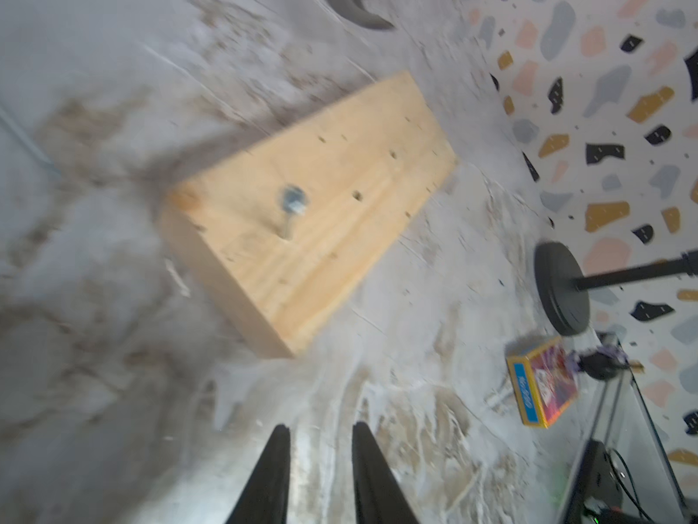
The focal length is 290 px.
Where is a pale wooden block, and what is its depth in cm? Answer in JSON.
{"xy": [371, 149], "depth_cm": 17.3}
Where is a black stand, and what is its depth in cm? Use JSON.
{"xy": [563, 286], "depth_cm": 35.3}
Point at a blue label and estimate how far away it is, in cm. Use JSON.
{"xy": [531, 413], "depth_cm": 26.5}
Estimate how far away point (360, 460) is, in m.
0.078
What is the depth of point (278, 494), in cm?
6.9
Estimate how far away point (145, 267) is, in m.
0.131
